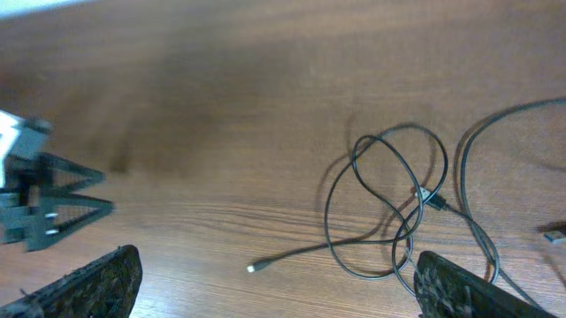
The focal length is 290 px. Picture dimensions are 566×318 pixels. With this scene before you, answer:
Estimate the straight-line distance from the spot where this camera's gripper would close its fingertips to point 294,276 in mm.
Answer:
268

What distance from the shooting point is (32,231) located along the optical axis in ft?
0.963

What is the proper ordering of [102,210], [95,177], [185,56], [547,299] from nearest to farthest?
[547,299] → [102,210] → [95,177] → [185,56]

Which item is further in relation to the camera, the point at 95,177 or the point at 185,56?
the point at 185,56

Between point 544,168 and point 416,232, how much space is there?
0.461 ft

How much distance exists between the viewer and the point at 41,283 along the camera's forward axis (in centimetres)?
45.3

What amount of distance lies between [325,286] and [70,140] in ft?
1.599

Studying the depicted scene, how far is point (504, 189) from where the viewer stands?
29.5cm

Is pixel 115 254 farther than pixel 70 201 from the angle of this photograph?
No

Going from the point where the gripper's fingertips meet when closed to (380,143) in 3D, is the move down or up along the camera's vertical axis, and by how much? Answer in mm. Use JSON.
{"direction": "up", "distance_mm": 52}

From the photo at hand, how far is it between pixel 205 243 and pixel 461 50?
15.68 inches

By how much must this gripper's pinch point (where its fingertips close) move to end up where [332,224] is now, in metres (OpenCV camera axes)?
(0.062, 0.044, 0.244)

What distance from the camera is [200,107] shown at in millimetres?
430

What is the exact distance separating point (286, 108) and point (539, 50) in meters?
0.289

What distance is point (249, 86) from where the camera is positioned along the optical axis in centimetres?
41.2

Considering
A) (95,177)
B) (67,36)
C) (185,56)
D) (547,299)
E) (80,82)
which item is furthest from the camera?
(67,36)

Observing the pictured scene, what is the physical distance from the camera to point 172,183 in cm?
41.7

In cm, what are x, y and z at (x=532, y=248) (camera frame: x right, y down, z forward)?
(24.7, 8.9, 27.8)

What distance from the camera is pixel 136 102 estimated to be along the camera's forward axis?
0.470 metres

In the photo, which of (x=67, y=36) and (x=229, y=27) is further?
(x=67, y=36)

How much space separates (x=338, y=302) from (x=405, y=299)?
71mm

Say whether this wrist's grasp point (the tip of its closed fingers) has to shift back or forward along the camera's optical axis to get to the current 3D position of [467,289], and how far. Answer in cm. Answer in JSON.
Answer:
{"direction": "back", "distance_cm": 2.5}

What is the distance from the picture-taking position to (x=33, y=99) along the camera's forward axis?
55.3cm

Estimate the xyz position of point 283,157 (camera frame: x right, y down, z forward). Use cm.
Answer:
(0.4, -0.1, 37.5)

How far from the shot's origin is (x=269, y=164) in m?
0.378

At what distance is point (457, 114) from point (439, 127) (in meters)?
0.025

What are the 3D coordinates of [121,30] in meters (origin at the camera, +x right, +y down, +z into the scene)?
(-0.289, -0.232, 0.517)
